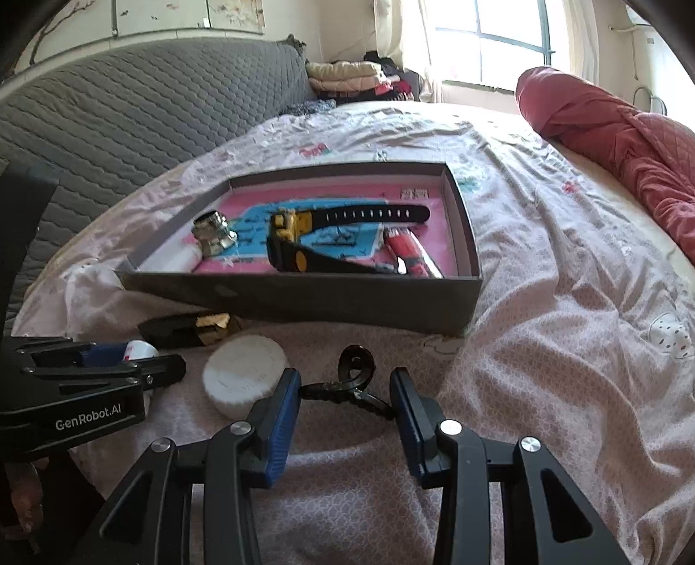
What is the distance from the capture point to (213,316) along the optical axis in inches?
6.49

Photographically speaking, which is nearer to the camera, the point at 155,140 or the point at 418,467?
the point at 418,467

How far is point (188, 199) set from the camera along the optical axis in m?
0.392

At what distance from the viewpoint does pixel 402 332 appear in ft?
0.487

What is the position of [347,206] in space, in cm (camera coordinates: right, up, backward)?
(0.0, 6.3, -22.0)

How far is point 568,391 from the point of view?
0.308 feet

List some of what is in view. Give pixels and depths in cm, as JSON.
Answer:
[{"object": "black hair clip", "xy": [350, 385], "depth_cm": 10.4}]

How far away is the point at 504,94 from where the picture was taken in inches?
74.57

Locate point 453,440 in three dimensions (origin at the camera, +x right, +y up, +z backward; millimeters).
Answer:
(30, -44, -64)

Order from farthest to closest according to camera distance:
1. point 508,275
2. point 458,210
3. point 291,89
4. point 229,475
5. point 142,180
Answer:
point 291,89 → point 142,180 → point 458,210 → point 508,275 → point 229,475

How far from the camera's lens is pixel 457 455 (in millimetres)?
58

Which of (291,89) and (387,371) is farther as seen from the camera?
(291,89)

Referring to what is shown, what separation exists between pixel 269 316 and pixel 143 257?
7.23 inches

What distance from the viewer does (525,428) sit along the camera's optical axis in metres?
0.090

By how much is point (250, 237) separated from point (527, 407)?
0.253 metres

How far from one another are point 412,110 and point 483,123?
0.331 meters

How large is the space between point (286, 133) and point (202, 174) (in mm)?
278

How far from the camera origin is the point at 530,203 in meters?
0.266
